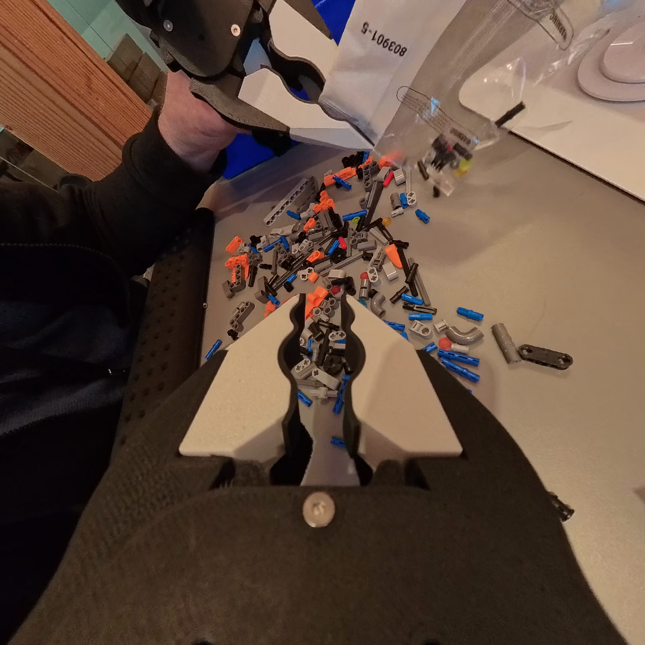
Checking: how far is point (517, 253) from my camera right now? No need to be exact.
18 cm.
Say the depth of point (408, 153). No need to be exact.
19 cm.
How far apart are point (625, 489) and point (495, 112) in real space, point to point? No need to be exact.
21 cm.
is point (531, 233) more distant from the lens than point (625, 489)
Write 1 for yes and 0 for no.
1
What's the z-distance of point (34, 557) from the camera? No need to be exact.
23 cm.
